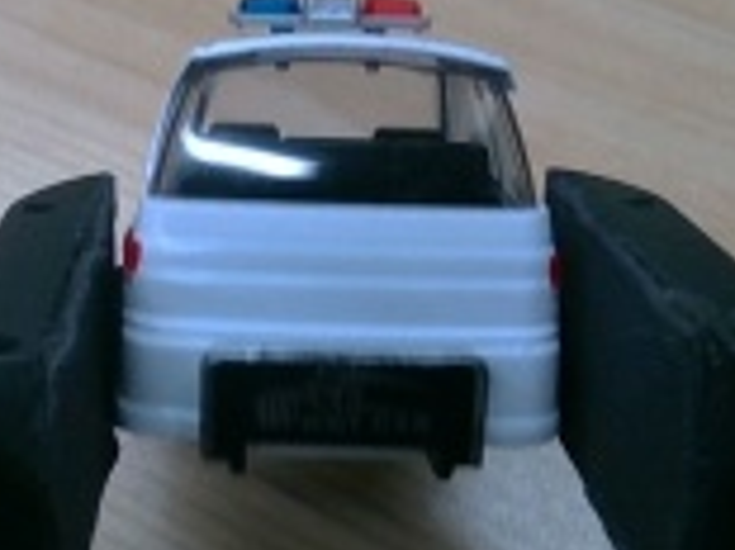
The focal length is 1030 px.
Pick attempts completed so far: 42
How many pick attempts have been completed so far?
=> So far, 42 pick attempts have been completed.
How far is the spot at (11, 405) from me, looking through this camera? No need to be exact.
=> 0.07 meters.
Compute the depth of the spot at (723, 519) in camera coordinates. No need to be exact.
=> 0.08 meters.
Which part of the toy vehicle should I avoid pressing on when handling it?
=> Avoid pressing on the light bar on the roof, as it sticks up and could break off.
Tell me the distance from the camera to the spot at (505, 329). No need to be exact.
=> 0.08 meters.
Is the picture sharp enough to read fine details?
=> No, the image is soft and blurry, so small details such as the marks on the dark plate can't be read.
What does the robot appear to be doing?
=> It seems to be gripping, or about to grip, a white toy police car between its two black fingers.
Compare the depth of the spot at (542, 87) and the small white toy police car at (334, 234). Which is farther?
=> The spot at (542, 87).
